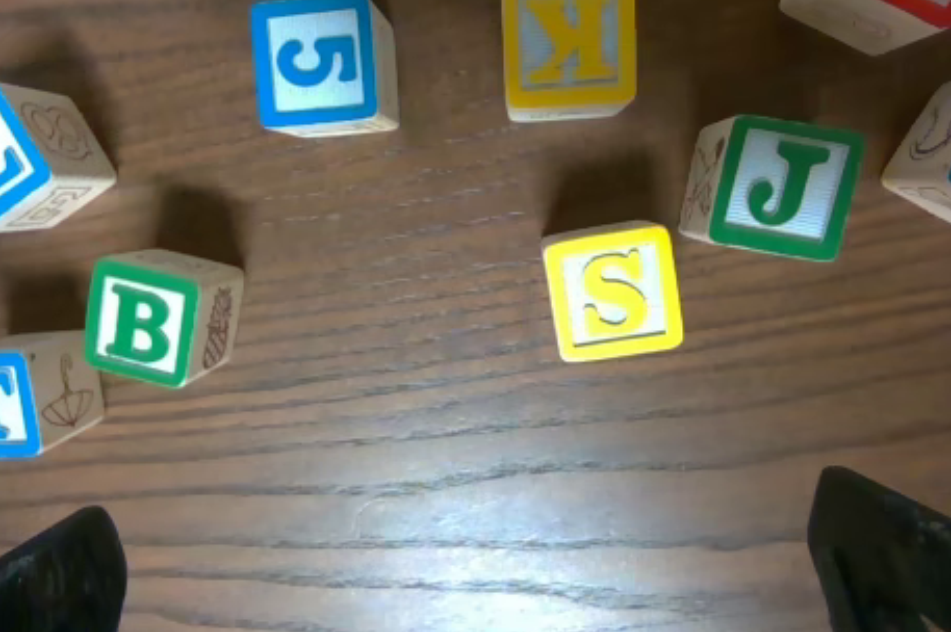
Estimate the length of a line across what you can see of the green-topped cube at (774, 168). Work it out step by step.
Real size ≈ 2.9 cm
Edge pixels: (760, 249), (783, 120)
Apparent size = sqrt((783 - 760)^2 + (249 - 120)^2) = 131 px
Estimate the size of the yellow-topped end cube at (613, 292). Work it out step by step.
Real size ≈ 3.1 cm
Edge pixels: (604, 228), (623, 355)
Apparent size = sqrt((623 - 604)^2 + (355 - 228)^2) = 128 px
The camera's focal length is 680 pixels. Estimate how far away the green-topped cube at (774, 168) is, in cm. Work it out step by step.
Depth = focal length * real size / apparent size = 680 * 2.9 / 131 = 15.1 cm
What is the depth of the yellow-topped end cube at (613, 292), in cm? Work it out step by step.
Depth = focal length * real size / apparent size = 680 * 3.1 / 128 = 16.5 cm
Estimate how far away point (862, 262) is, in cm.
18.3
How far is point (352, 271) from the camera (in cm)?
20.0
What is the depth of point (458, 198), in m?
0.193
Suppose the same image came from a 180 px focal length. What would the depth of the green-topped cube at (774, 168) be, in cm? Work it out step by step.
Depth = focal length * real size / apparent size = 180 * 2.9 / 131 = 4.0 cm
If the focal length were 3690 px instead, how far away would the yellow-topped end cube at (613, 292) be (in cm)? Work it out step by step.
Depth = focal length * real size / apparent size = 3690 * 3.1 / 128 = 89.4 cm
